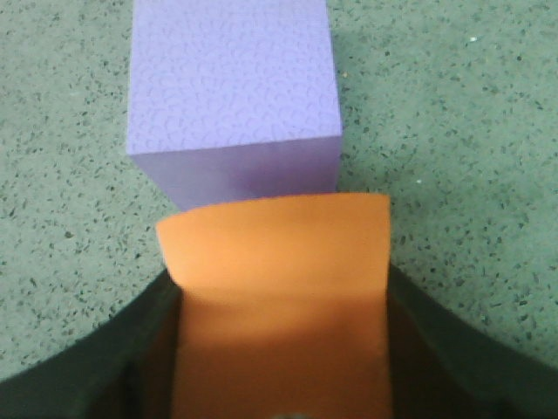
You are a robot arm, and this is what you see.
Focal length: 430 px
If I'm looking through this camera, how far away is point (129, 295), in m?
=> 0.165
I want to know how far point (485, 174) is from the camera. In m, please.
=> 0.170
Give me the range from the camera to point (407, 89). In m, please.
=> 0.186
